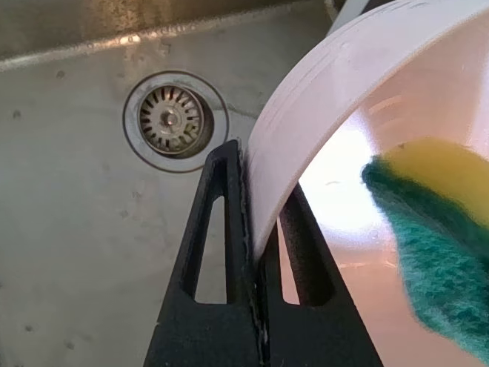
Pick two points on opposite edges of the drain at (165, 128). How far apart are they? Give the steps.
Physical span ≈ 11.5 cm
Endpoints: (140, 156), (207, 84)
Span in the image = sqrt((207 - 140)^2 + (156 - 84)^2) = 98 px
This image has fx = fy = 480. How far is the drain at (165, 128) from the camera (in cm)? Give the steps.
Depth = focal length * physical span / span in the image = 480 * 11.5 / 98 = 56.3 cm
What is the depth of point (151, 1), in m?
0.50
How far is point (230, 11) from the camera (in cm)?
56.4
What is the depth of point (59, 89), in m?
0.52
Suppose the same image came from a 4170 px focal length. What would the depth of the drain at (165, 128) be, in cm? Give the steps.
Depth = focal length * physical span / span in the image = 4170 * 11.5 / 98 = 489.3 cm
